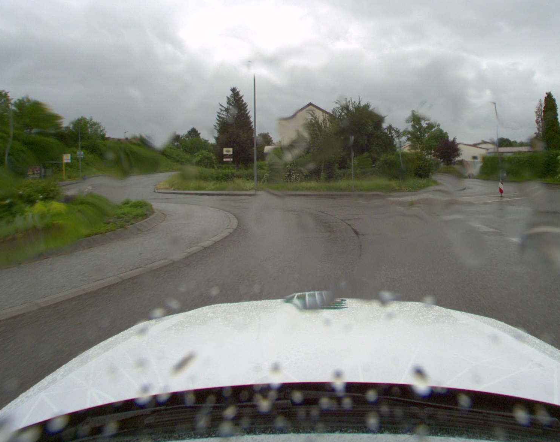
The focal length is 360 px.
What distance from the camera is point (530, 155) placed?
3127 cm

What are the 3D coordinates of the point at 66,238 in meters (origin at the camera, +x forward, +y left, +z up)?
(6.87, 3.68, -0.26)

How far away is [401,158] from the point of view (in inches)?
1100

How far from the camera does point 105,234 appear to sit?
299 inches

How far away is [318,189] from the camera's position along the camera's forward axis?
21755 millimetres

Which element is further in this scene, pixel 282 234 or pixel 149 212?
pixel 149 212

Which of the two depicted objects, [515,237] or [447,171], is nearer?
[515,237]

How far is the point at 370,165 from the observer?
2975 centimetres

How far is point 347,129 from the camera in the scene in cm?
3368

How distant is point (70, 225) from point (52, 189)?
18.9 ft

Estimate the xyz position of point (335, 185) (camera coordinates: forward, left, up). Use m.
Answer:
(22.33, -3.54, 2.16)

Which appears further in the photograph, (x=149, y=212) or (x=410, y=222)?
(x=149, y=212)

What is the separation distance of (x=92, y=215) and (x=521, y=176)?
119 feet

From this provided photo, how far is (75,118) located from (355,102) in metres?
61.7

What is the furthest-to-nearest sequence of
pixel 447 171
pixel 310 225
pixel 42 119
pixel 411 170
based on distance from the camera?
pixel 447 171 → pixel 42 119 → pixel 411 170 → pixel 310 225

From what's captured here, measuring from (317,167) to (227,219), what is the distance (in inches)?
722

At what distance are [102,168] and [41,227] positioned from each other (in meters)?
65.1

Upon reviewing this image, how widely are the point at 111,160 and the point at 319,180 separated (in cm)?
5902

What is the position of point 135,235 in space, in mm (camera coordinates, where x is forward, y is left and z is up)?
(7839, 2886, -237)

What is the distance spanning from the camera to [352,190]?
2189 centimetres

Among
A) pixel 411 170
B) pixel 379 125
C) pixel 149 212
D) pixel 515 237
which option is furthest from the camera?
pixel 379 125

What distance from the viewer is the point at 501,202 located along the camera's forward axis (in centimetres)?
1395

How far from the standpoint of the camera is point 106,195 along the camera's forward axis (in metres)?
10.9
